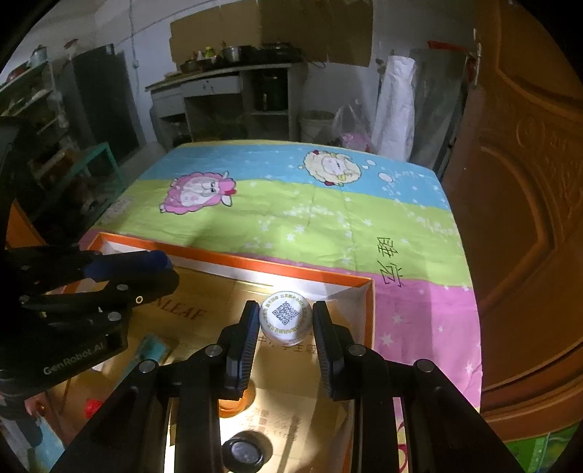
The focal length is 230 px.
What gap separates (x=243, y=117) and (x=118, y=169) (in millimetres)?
996

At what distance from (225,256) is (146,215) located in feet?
0.61

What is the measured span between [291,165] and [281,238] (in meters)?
0.15

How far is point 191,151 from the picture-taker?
0.41 m

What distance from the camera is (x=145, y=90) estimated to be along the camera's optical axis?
1288 millimetres

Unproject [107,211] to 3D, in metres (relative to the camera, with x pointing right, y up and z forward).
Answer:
(-0.315, 0.048, 0.290)

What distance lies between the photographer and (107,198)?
1.29m

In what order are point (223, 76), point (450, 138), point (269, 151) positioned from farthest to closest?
point (223, 76) → point (450, 138) → point (269, 151)

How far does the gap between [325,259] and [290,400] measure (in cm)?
13.0

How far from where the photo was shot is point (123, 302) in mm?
88

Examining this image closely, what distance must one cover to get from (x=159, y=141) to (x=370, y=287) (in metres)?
2.47

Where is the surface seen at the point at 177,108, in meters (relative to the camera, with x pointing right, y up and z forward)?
(-0.895, 1.034, 1.417)

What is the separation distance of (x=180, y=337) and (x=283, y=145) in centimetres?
34.9

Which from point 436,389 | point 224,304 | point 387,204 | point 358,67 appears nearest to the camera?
point 436,389

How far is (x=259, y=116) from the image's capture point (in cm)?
146.9

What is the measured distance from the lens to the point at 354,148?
1.13 m

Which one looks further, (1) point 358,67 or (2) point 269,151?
(1) point 358,67

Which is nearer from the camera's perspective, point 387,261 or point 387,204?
point 387,261

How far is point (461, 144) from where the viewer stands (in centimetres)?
63.9

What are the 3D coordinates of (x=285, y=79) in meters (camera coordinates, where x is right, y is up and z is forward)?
(-0.037, 1.053, 1.249)

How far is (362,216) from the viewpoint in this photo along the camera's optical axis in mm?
256

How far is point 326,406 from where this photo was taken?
0.390 ft

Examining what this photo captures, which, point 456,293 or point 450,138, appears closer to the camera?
point 456,293
